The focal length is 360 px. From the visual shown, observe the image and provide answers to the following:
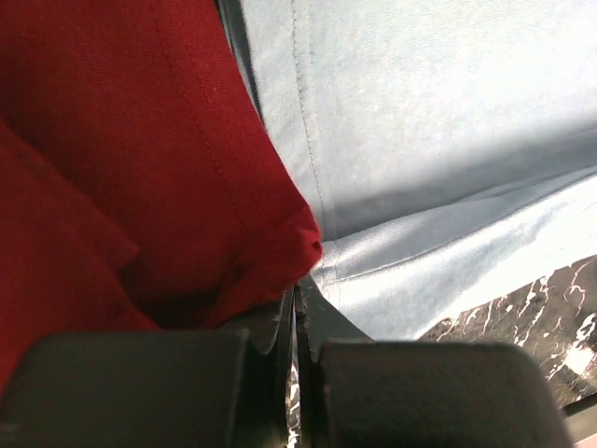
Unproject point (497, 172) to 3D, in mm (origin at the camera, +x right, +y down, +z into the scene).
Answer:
(110, -31, 201)

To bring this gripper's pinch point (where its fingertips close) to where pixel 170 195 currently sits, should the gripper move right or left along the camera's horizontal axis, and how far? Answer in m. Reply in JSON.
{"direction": "left", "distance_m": 0.037}

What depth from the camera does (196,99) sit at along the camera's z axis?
4.27 inches

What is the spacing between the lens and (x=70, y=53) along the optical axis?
0.09 m

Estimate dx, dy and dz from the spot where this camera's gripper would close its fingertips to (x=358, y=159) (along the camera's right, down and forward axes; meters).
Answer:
(0.029, -0.051, 0.019)

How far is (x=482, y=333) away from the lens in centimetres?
30.0

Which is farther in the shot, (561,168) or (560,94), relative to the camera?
(561,168)

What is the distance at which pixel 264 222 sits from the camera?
119 mm

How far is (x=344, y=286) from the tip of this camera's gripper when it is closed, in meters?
0.05

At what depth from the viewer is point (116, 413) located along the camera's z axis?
0.098ft

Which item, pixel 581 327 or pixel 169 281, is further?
pixel 581 327

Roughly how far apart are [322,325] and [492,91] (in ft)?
0.50

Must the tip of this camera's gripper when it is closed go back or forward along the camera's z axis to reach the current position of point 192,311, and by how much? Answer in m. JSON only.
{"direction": "back", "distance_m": 0.042}

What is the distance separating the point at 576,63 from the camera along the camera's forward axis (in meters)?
0.18

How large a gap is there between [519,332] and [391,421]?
1.151 feet

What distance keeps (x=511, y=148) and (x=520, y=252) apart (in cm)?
7.3

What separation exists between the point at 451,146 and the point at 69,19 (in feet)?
0.54

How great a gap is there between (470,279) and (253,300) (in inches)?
6.78

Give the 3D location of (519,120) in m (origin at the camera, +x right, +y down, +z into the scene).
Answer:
(0.115, -0.056, 0.188)

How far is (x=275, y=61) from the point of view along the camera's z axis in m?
0.13

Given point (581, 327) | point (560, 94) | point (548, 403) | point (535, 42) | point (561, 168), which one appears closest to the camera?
point (548, 403)

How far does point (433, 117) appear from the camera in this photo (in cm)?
17.0

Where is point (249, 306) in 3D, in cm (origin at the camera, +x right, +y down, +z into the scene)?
(-1.3, 2.1, 9.7)

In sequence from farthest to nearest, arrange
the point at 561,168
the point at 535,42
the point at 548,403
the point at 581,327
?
the point at 581,327
the point at 561,168
the point at 535,42
the point at 548,403

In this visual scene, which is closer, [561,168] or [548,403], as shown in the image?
[548,403]

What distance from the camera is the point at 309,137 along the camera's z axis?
0.15 meters

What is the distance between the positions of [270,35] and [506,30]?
109 mm
